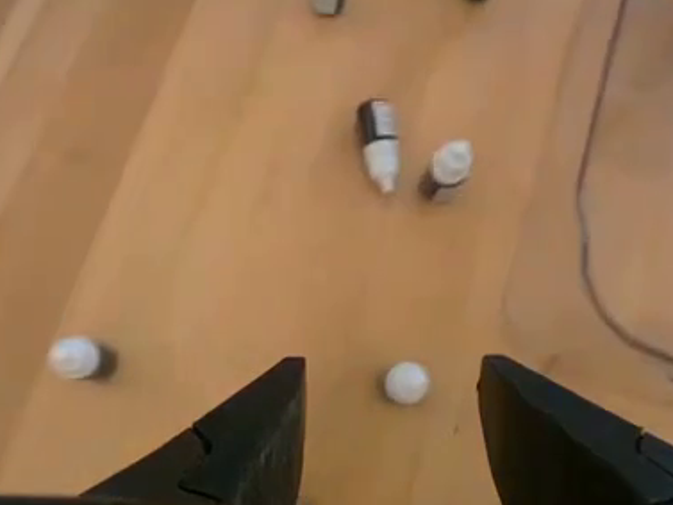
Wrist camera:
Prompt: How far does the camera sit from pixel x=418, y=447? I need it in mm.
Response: 275 mm

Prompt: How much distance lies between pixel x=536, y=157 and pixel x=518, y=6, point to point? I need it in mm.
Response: 98 mm

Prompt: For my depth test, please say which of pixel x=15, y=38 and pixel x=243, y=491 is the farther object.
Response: Pixel x=15, y=38

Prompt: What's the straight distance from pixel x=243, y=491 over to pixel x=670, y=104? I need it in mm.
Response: 361 mm

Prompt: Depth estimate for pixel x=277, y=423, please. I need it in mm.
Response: 77 mm

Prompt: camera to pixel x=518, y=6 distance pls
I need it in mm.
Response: 350 mm

